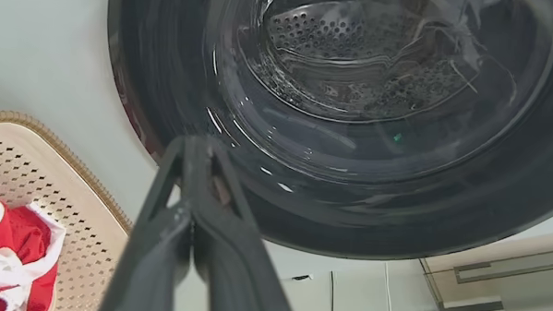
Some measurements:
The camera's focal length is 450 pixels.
(1) How far is point <51, 310> from me, looking through this camera? Use cm.
Solution: 53.0 cm
(2) what is distance of point <480, 152> to the camera
Use cm.
Solution: 50.7 cm
(3) Estimate how far from the lens point <138, 154> is. Use cm.
Solution: 50.9 cm
(4) Distance from point <433, 193> to point <51, 310>? Use cm.
Solution: 47.7 cm
(5) Please determine how far apart point <138, 154> and point <486, 53> are. Use cm.
Solution: 37.2 cm
(6) Could you estimate how far point <275, 177> is from the camera? Use cm.
Solution: 53.9 cm
(7) Guess how far point <433, 193> is from the lens. Use cm.
Solution: 53.4 cm
